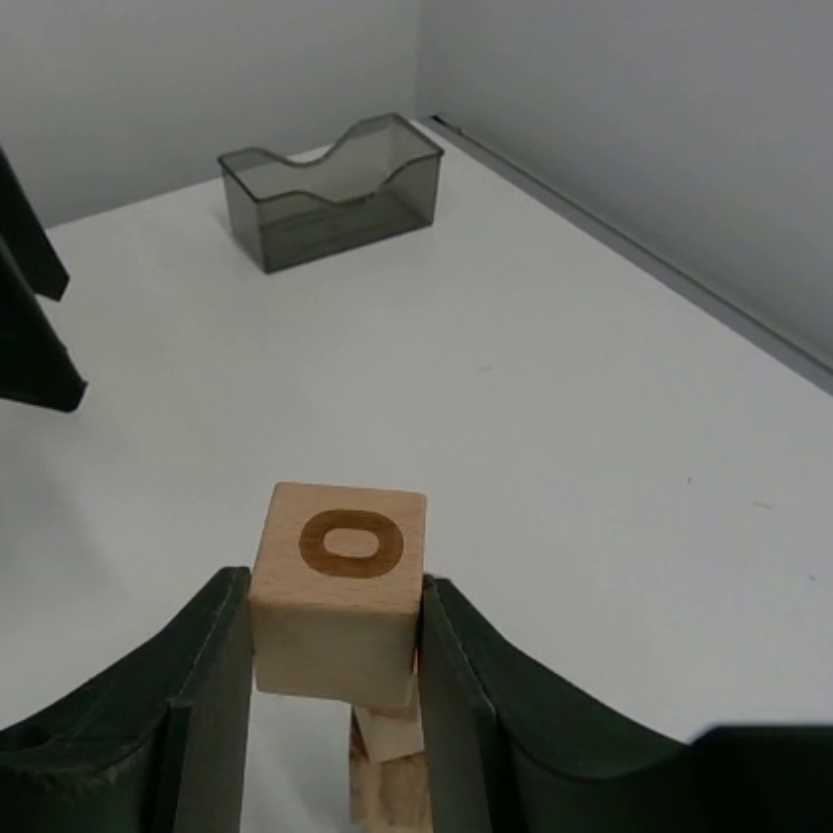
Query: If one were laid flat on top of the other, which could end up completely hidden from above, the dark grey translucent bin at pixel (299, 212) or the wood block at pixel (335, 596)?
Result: The wood block.
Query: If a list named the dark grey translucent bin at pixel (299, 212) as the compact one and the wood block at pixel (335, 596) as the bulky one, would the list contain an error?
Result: Yes.
